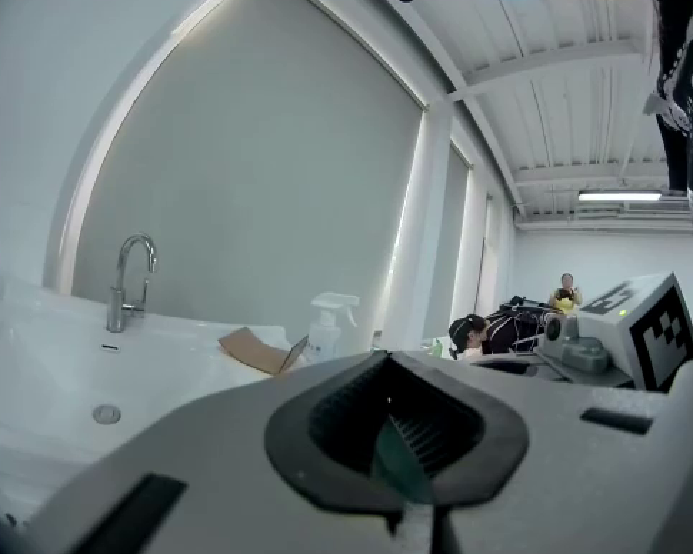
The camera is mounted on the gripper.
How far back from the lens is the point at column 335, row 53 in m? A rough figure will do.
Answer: 0.9 m
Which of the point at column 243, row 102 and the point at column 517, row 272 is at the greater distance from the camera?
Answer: the point at column 517, row 272
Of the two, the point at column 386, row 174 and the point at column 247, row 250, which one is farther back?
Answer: the point at column 386, row 174
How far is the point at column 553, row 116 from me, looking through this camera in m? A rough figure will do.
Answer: 1.2 m
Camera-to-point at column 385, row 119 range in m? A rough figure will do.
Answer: 1.2 m
